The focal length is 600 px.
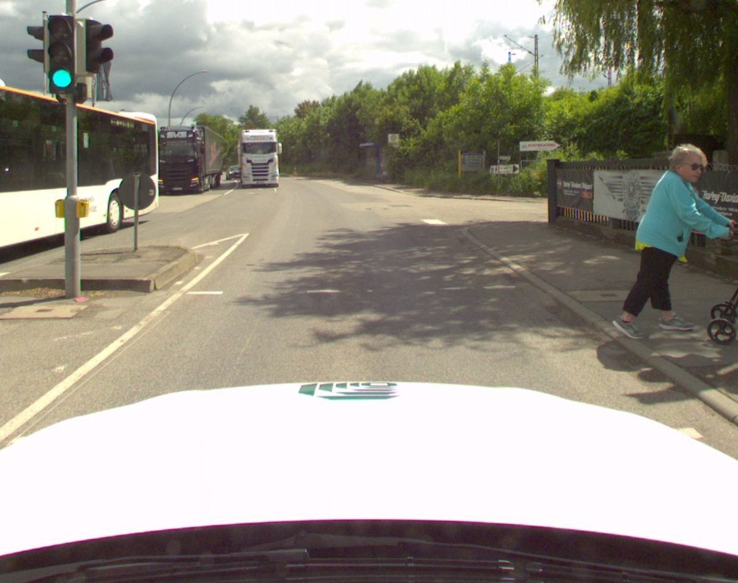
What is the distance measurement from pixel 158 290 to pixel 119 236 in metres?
6.95

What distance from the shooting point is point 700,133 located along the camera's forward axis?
17.2 meters

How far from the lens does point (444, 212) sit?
18601mm

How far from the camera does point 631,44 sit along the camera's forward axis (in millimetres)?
13968

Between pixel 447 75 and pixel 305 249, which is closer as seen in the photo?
pixel 305 249

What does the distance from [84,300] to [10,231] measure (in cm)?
386

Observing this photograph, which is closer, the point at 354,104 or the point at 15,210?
the point at 15,210

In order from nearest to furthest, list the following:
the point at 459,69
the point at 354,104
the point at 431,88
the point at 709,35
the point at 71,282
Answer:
the point at 71,282, the point at 709,35, the point at 459,69, the point at 431,88, the point at 354,104

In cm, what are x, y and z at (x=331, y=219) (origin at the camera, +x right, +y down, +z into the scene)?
(-99, -188, 1605)

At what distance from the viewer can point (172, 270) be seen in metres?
8.00

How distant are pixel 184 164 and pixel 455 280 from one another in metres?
28.2

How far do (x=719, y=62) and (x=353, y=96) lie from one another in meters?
44.0

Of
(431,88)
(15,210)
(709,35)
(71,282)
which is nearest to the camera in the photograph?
(71,282)

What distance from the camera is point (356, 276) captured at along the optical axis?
8.11m

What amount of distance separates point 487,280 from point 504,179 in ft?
76.3

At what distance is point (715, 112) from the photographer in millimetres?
16870

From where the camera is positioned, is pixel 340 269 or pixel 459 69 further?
pixel 459 69

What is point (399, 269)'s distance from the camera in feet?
27.6

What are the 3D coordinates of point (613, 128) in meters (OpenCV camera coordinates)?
(12.78, -8.32, 30.94)

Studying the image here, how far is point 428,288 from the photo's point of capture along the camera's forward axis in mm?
7252

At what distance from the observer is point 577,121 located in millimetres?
32239

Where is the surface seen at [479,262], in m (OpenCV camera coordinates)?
(1.59, -0.43, 8.89)

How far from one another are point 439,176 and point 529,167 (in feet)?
17.5
